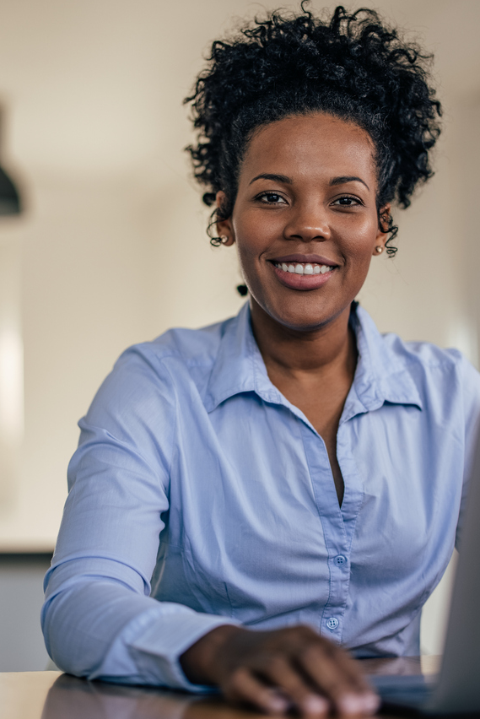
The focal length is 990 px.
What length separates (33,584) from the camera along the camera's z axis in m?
2.61

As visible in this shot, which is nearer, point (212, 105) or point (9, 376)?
point (212, 105)

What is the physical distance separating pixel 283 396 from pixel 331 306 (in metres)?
0.16

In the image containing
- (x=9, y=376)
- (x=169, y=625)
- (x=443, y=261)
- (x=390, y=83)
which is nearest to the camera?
(x=169, y=625)

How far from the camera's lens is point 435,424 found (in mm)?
1400

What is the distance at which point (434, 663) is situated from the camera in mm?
1067

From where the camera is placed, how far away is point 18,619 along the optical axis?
2582 mm

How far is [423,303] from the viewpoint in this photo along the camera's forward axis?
4034mm

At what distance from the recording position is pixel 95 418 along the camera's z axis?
123 cm

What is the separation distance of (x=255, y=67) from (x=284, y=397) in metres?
0.50

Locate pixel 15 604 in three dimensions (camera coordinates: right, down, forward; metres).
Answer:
(-0.59, 0.65, 2.59)

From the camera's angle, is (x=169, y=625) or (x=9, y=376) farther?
(x=9, y=376)

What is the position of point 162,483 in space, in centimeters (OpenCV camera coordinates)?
(-10, 16, 125)

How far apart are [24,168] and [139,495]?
526cm

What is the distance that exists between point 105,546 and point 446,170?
3131 millimetres

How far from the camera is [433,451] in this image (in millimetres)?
1386

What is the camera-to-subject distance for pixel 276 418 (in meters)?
1.35

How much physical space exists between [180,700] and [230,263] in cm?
441

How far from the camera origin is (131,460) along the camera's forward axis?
1.19 meters

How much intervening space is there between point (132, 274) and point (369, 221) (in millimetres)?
5231

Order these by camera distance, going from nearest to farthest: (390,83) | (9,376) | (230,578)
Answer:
(230,578) < (390,83) < (9,376)

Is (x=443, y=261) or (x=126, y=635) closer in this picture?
(x=126, y=635)

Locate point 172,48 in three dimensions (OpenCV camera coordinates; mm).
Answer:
(-294, -1355, 4324)
